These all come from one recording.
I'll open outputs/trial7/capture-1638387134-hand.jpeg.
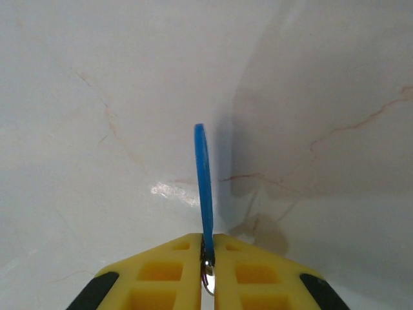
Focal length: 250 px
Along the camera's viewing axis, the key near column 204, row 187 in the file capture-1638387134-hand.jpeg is 7.7 cm out.
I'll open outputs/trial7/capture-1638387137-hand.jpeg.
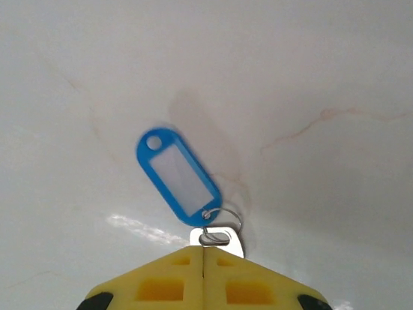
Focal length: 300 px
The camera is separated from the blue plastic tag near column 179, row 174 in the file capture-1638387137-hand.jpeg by 13.8 cm.
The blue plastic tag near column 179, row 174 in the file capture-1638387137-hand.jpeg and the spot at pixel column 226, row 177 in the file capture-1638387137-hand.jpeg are 2.2 cm apart.
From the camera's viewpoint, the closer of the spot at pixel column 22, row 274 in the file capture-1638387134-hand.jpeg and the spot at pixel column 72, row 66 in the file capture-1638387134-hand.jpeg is the spot at pixel column 72, row 66 in the file capture-1638387134-hand.jpeg.
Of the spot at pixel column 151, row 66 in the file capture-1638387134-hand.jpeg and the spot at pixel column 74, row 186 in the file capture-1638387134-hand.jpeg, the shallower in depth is the spot at pixel column 151, row 66 in the file capture-1638387134-hand.jpeg.
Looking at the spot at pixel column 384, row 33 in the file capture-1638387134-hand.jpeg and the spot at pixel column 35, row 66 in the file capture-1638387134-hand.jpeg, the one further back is the spot at pixel column 35, row 66 in the file capture-1638387134-hand.jpeg.
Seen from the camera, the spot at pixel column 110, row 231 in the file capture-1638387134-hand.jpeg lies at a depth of 13.1 cm.
